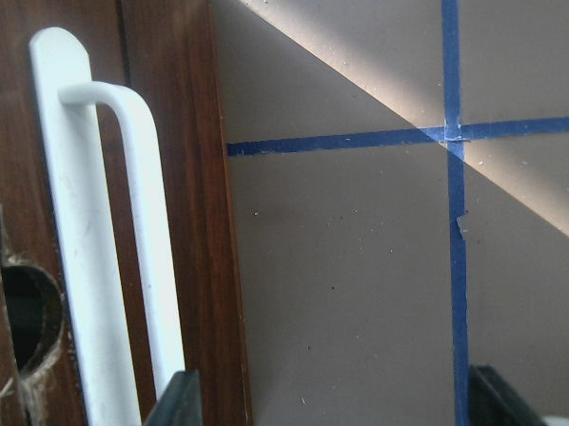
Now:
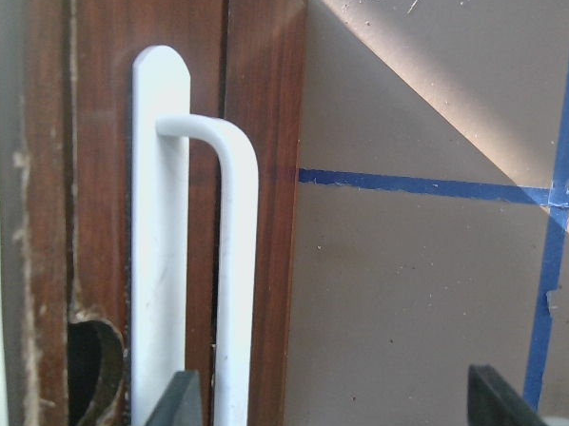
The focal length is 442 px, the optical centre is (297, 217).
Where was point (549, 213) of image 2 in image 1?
[447, 147]
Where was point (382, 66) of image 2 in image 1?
[285, 38]
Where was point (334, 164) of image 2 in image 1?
[256, 134]
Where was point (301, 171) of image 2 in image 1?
[228, 146]
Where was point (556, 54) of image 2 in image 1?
[430, 7]
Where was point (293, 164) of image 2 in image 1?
[218, 139]
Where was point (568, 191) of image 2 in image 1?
[459, 125]
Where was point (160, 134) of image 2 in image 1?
[64, 102]
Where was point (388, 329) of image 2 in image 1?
[328, 277]
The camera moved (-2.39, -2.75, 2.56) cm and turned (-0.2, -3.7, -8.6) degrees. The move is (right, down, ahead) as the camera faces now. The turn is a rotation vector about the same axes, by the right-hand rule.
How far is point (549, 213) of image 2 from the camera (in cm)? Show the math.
In image 1: (447, 147)
Lens distortion: small
Without the rotation = (447, 147) rotated by (0.2, 3.7, 8.6) degrees = (489, 170)
Parallax in x = 489 - 549 = -60 px
Pixels from centre = 489 - 297 = 192 px
Depth = (focal length * move right - pixels from centre * move ahead) / parallax = (442 * (-2.39) - 192 * 2.56) / (-60) = (-1056.38 - 491.52) / (-60) = -1547.9 / (-60) = 25.8 cm
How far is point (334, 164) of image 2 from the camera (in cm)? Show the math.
In image 1: (256, 134)
Lens distortion: small
Without the rotation = (256, 134) rotated by (0.2, 3.7, 8.6) degrees = (297, 130)
Parallax in x = 297 - 334 = -37 px
Pixels from centre = 297 - 297 = 0 px
Depth = (focal length * move right - pixels from centre * move ahead) / parallax = (442 * (-2.39) - 0 * 2.56) / (-37) = (-1056.38 - 0) / (-37) = -1056.38 / (-37) = 28.6 cm
